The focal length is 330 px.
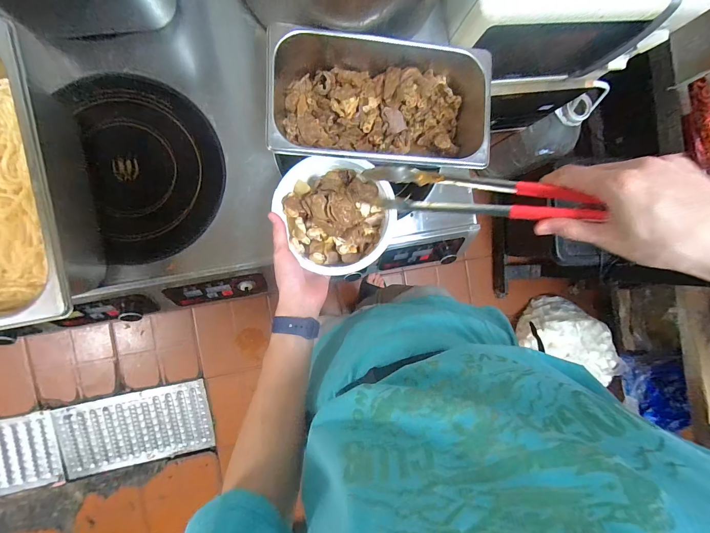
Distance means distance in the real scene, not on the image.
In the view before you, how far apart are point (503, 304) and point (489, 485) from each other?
141.1 cm

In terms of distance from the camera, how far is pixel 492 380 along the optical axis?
283mm

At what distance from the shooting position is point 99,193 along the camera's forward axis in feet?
1.54

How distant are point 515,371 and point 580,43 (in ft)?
2.45

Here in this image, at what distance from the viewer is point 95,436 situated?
136.8cm

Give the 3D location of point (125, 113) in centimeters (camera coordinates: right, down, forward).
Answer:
(-34.0, -22.7, 48.7)

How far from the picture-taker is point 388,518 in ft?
0.64

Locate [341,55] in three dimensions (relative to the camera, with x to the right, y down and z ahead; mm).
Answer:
(-21, -323, 503)

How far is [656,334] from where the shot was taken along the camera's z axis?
1.35 meters

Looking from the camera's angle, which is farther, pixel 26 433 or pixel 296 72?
pixel 26 433

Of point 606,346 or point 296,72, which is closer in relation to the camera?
point 296,72

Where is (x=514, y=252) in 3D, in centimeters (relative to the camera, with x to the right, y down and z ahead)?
(69.8, -6.2, 143.8)

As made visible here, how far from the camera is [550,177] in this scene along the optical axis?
315mm

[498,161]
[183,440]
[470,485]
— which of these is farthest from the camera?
[183,440]

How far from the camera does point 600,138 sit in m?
1.49

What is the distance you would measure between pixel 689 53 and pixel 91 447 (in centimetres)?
294.5

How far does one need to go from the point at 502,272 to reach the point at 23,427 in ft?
6.91

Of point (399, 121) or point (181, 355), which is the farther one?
point (181, 355)

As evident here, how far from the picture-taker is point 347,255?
1.556 feet

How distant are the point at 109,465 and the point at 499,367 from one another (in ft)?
5.70

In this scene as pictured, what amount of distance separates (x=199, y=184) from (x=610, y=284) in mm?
1637

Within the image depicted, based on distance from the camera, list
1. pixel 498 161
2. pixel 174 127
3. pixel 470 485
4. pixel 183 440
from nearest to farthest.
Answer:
pixel 470 485 → pixel 174 127 → pixel 498 161 → pixel 183 440

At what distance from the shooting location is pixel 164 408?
4.505ft
